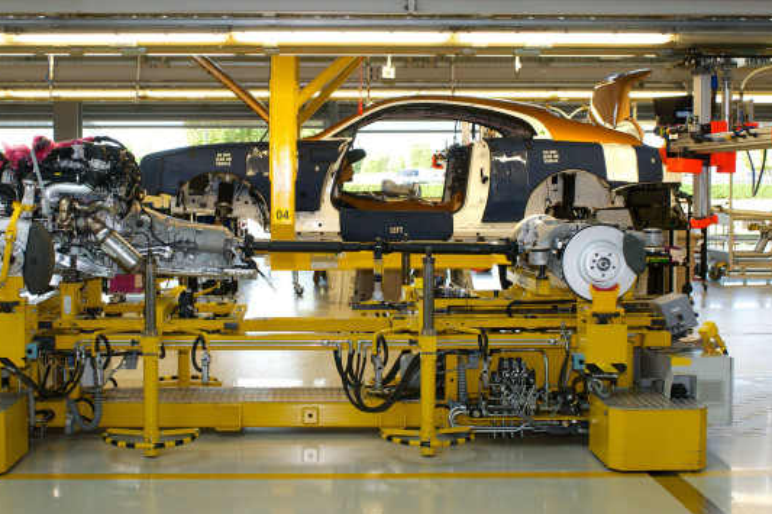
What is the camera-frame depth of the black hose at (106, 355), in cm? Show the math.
Edge pixels: (99, 333), (106, 368)
Real span across the line of sight ≈ 20.8 cm
Apparent span = √((106 - 99)² + (368 - 333)²) = 36 px
Focal length ≈ 880 px
Depth = focal length × real span / apparent span = 880 × 20.8 / 36 = 508.4 cm
